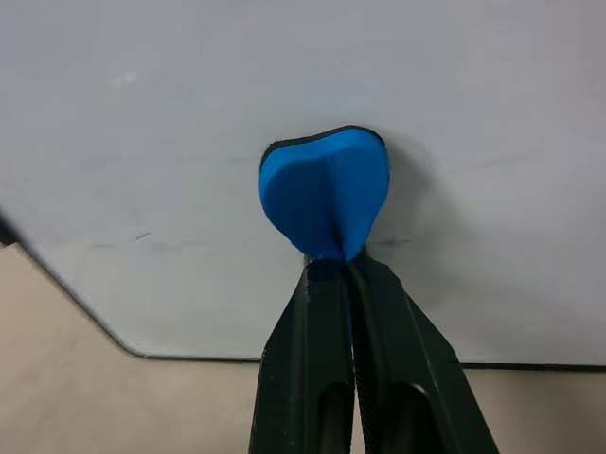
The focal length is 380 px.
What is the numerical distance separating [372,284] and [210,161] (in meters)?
0.05

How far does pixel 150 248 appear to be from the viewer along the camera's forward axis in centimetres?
12.5

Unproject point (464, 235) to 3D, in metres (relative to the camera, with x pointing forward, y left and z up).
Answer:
(0.102, -0.046, -0.002)

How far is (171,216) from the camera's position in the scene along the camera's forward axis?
0.371 feet

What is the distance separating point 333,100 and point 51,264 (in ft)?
0.40

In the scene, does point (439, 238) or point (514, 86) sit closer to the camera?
point (514, 86)

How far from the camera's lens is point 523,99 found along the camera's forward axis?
7.8 centimetres

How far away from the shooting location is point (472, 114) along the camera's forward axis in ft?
0.27

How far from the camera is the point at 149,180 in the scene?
4.14 inches

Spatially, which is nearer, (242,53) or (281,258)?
(242,53)

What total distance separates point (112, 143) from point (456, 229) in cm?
9.6

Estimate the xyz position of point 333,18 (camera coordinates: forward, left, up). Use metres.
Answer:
(0.072, -0.007, 0.041)

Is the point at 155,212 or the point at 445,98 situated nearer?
the point at 445,98

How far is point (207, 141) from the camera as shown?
95 mm

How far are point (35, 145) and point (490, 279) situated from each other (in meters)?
0.14

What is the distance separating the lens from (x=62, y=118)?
3.78 inches

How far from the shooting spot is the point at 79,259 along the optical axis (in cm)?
13.4

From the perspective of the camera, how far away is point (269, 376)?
61 mm

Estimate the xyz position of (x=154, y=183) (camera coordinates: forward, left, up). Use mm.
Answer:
(106, 41, 12)

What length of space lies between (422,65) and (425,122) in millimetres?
13

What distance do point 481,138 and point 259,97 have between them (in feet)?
0.17
